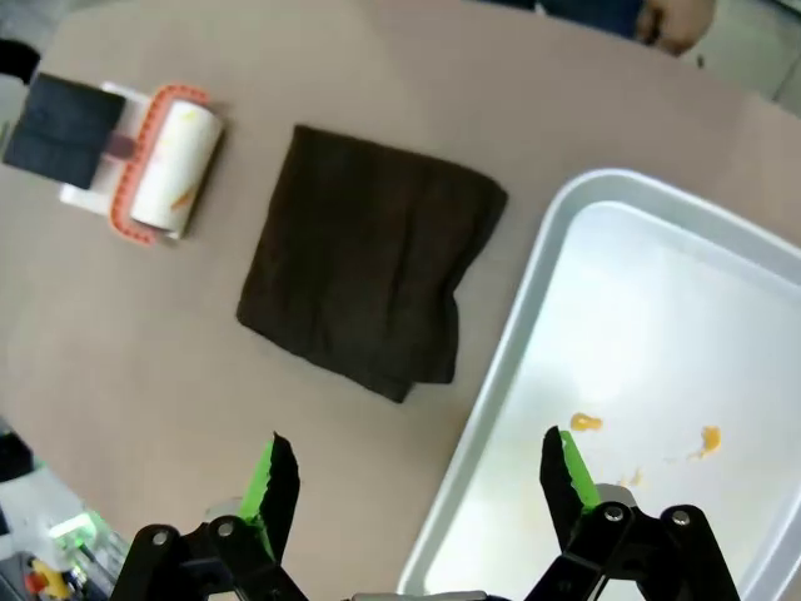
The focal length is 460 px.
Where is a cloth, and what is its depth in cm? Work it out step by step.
Location: (369, 268)
Edges: (336, 372), (403, 150)
Apparent size = √((403 - 336)² + (372 - 150)²) = 232 px
Physical size ≈ 16.5 cm
Distance from the camera = focal length × physical size / apparent size = 460 × 16.5 / 232 = 32.7 cm
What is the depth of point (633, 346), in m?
0.277
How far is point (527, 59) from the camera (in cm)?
30.6
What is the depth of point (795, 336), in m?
0.244
